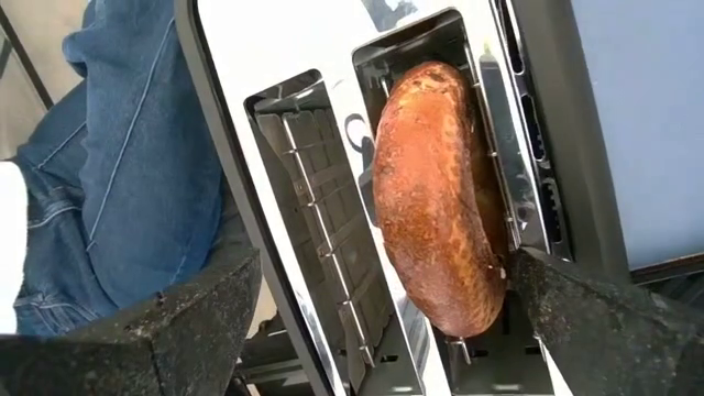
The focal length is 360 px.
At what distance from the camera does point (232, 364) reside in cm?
8.8

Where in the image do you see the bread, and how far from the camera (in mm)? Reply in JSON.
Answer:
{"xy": [438, 198], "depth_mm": 92}

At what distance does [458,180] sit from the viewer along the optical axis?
0.094 meters

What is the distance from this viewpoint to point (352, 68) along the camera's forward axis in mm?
109

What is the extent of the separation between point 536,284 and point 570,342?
17 millimetres

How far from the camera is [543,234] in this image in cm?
10.3

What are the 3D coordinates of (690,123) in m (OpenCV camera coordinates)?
(0.206, -0.047, 0.215)

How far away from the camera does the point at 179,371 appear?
0.065 m

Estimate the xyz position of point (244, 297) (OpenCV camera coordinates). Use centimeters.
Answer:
(-2.8, 2.5, 9.3)

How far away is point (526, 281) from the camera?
101 mm

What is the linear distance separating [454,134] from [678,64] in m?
0.214

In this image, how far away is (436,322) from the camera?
108 mm

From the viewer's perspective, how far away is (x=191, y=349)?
6.9 centimetres

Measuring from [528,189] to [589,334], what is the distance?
0.041 metres

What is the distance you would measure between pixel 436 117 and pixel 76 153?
48.3 centimetres

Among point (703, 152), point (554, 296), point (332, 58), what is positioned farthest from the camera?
point (703, 152)

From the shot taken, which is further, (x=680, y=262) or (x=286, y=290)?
(x=680, y=262)

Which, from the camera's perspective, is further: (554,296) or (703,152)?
(703,152)
